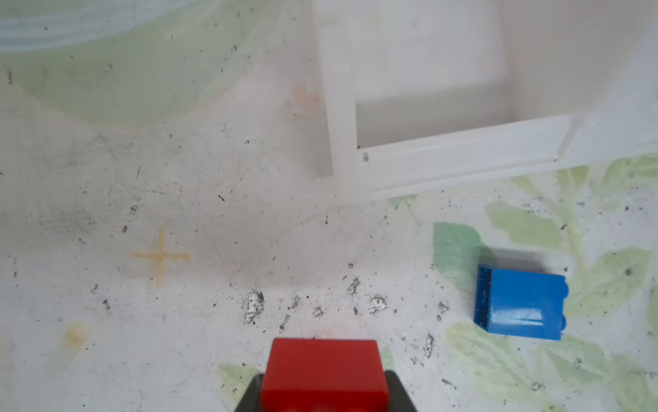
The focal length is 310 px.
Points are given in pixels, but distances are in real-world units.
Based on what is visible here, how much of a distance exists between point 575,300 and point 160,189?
0.785 ft

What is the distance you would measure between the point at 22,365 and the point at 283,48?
221 mm

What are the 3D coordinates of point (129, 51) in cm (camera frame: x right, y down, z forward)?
(-11.5, -8.2, 18.2)

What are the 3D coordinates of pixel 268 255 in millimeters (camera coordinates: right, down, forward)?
(-34, 26, 175)

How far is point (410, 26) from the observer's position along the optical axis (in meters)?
0.18

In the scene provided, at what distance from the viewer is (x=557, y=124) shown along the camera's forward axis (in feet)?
0.45

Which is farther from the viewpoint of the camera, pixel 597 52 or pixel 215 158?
pixel 215 158

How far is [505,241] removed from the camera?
0.18 m

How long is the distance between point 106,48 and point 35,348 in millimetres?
163

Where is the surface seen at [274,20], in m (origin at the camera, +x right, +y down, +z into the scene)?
(-0.032, -0.099, 0.183)

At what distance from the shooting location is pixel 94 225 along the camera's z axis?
176 mm

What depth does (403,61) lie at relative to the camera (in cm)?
18.0

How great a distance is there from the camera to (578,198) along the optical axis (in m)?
0.18

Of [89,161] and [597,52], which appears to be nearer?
[597,52]

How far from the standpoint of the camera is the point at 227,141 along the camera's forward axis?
17.9 centimetres

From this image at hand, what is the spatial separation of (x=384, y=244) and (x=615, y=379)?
144 mm

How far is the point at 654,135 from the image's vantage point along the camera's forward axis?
146mm

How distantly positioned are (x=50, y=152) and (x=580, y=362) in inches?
12.46

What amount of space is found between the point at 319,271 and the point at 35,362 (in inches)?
6.51

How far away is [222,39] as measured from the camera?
18.3cm
